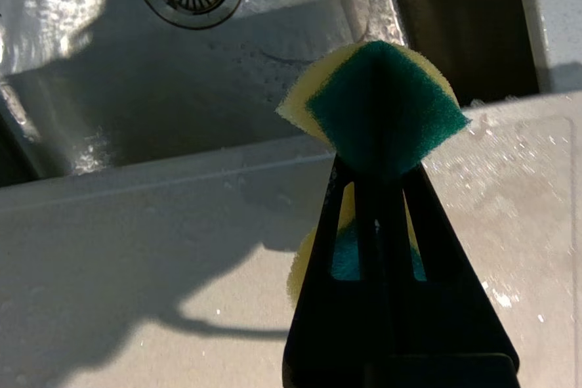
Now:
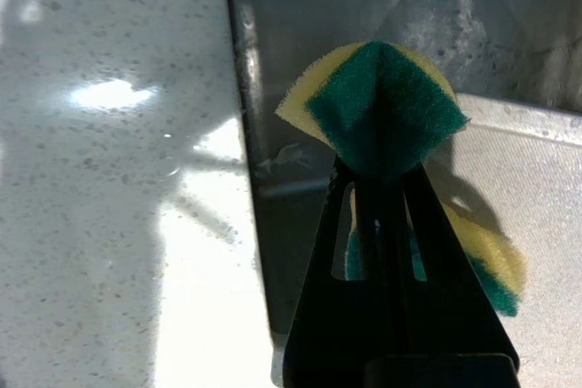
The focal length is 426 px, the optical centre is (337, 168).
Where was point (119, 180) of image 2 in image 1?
out of view
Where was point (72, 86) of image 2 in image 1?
out of view
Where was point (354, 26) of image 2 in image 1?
[132, 90]
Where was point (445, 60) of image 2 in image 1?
[239, 90]
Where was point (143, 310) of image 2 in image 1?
out of view
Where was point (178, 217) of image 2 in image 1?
out of view
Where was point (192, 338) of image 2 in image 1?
out of view
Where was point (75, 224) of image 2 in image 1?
out of view
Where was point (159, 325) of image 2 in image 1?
out of view
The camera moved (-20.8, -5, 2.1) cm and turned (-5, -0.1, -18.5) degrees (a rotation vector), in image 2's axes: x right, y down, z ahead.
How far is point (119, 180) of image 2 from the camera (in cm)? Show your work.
Same point in image 1: out of view, so can't triangulate
Depth ≈ 22.8 cm
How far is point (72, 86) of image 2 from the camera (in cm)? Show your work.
Same point in image 1: out of view, so can't triangulate
Depth ≈ 20.7 cm
